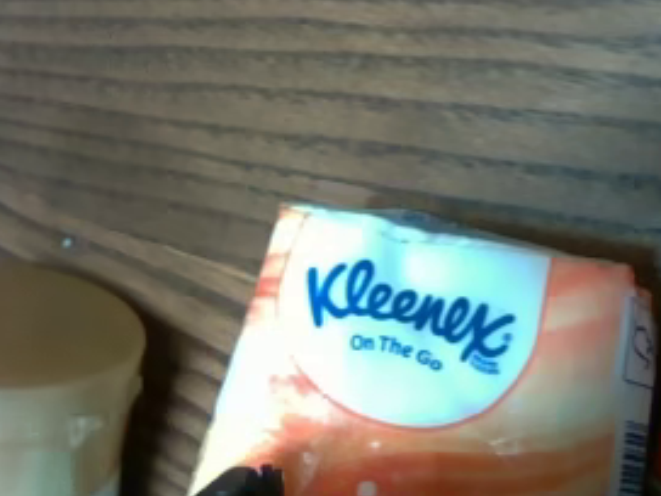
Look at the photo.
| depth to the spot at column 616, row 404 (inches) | 4 |
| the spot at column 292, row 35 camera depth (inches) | 6 |
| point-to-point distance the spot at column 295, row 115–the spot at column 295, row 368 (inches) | 2 |
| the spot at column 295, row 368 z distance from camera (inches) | 4 |
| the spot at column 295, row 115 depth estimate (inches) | 6 |
